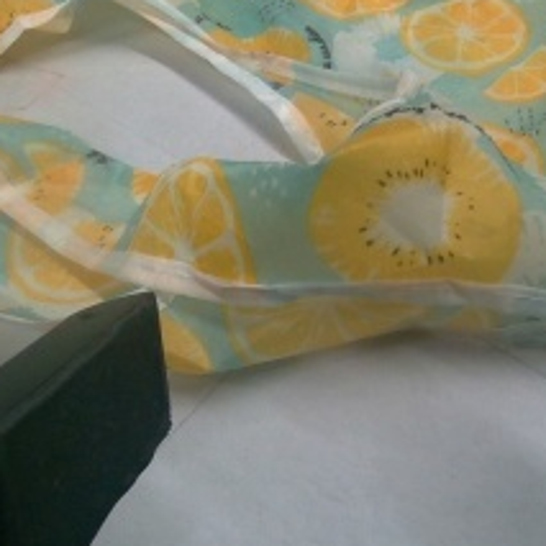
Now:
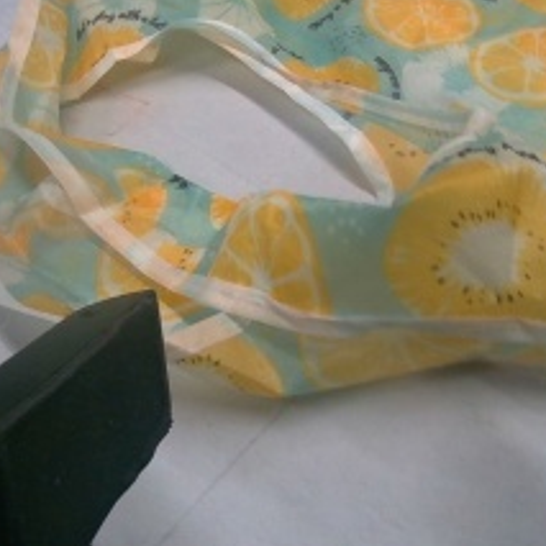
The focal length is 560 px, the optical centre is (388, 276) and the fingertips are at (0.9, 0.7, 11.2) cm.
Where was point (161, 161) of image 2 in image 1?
[77, 135]
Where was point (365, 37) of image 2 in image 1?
[294, 6]
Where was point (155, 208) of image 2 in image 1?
[71, 185]
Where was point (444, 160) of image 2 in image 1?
[371, 120]
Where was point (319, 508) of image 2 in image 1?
[253, 486]
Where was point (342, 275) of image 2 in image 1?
[266, 240]
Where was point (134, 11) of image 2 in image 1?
out of view
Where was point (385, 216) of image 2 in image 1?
[309, 175]
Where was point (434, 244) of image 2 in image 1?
[361, 205]
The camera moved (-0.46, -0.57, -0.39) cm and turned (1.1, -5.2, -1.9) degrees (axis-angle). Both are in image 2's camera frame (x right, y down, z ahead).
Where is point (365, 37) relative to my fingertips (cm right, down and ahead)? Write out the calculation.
Match in image 1: (294, 6)
Lens distortion: small
Corrected for the turn = (294, 6) rotated by (-1.1, 5.2, 1.9) degrees = (355, 20)
Disparity in y = 20 - 37 = -17 px
Pixels from centre = 20 - 276 = -256 px
Depth = (focal length · move down - pixels from centre · move ahead) / disparity = (560 · (-0.57) - (-256) · (-0.39)) / (-17) = (-319.2 - 99.84) / (-17) = -419.04 / (-17) = 24.6 cm
Right of the camera = (x - centre x) · depth / focal length = (365 - 388) · 24.6 / 560 = -1.0 cm
Down from the camera = (y - centre y) · depth / focal length = (37 - 276) · 24.6 / 560 = -10.5 cm
From the fingertips = (right, down, depth) - fingertips = (-1.0, -10.5, 24.6) - (0.9, 0.7, 11.2) = (-1.9, -11.2, 13.4) cm
Between the fingers? no
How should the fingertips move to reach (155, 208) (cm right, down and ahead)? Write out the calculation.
Match in image 1: (71, 185)
Lens distortion: small
Corrected for the turn = (71, 185) rotated by (-1.1, 5.2, 1.9) degrees = (139, 191)
Disparity in y = 191 - 208 = -17 px
Pixels from centre = 191 - 276 = -85 px
Depth = (focal length · move down - pixels from centre · move ahead) / disparity = (560 · (-0.57) - (-85) · (-0.39)) / (-17) = (-319.2 - 33.15) / (-17) = -352.35 / (-17) = 20.7 cm
Right of the camera = (x - centre x) · depth / focal length = (155 - 388) · 20.7 / 560 = -8.6 cm
Down from the camera = (y - centre y) · depth / focal length = (208 - 276) · 20.7 / 560 = -2.5 cm
From the fingertips = (right, down, depth) - fingertips = (-8.6, -2.5, 20.7) - (0.9, 0.7, 11.2) = (-9.5, -3.2, 9.5) cm
Between the fingers? no
